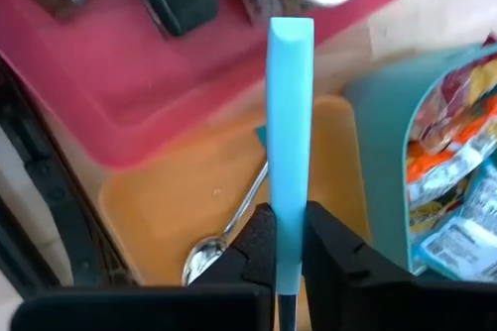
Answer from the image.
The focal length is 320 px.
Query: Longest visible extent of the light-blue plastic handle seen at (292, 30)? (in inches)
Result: 3.2
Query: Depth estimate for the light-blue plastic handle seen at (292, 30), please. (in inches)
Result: 3.2
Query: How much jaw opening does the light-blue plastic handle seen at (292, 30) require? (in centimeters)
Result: 1.2
